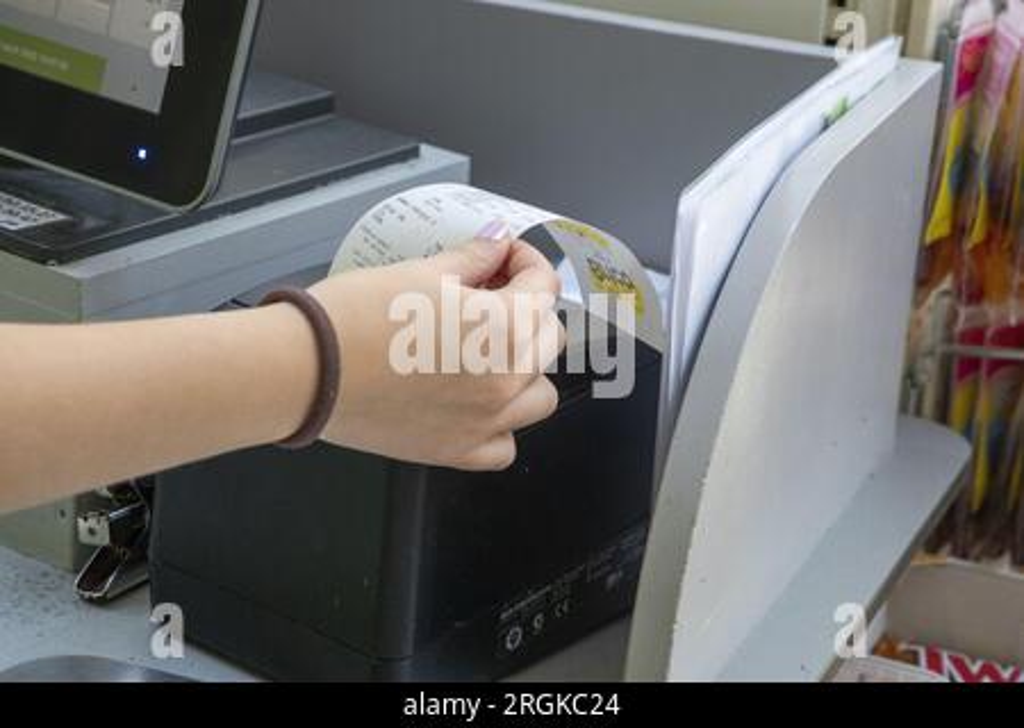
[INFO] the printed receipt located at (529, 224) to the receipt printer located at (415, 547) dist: 14 cm.
